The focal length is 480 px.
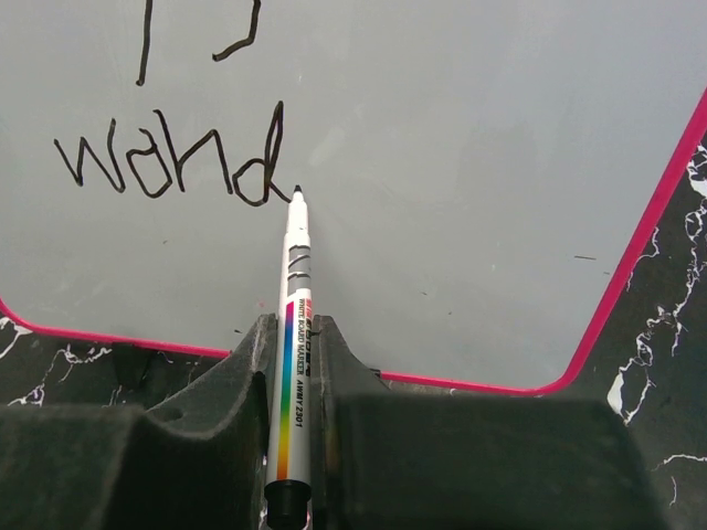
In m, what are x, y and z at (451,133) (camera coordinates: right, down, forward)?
(0.037, -0.050, 0.184)

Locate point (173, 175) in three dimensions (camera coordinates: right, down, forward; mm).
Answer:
(-82, -41, 212)

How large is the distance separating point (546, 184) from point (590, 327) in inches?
3.21

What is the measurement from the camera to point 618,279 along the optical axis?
214 mm

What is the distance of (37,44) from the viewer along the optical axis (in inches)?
7.09

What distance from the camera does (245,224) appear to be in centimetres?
22.6

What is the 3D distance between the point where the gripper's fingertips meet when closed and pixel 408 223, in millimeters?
85

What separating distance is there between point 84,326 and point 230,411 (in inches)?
10.50

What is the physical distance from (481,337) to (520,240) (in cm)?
6.2

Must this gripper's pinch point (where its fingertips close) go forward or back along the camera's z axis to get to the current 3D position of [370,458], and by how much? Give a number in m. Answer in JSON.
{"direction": "back", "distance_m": 0.116}

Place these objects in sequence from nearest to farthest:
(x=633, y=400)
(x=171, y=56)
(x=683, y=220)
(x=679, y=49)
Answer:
(x=679, y=49)
(x=171, y=56)
(x=633, y=400)
(x=683, y=220)

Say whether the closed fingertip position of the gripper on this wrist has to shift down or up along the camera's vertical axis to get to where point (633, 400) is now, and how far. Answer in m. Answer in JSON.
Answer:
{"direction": "down", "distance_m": 0.062}

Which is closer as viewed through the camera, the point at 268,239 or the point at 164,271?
the point at 268,239

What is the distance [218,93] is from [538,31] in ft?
0.381

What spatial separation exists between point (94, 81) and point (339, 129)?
102 mm

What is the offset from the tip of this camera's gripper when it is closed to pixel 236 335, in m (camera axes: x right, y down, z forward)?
(-0.051, 0.022, 0.129)

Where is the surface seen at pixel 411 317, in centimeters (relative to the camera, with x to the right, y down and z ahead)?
(2.9, 2.7, 24.7)

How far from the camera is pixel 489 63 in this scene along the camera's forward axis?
0.166 m

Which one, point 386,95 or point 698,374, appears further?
point 698,374

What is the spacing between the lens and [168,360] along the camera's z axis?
1.015 ft

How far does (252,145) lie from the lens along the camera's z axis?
19.8cm

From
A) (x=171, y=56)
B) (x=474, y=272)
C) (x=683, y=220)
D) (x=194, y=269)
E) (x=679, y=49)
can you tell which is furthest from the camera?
(x=683, y=220)

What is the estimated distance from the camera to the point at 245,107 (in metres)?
0.188

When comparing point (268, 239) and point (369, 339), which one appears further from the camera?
point (369, 339)

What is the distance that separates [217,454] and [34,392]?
0.325 m

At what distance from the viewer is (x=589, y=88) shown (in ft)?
0.549

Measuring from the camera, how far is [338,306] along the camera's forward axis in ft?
0.822
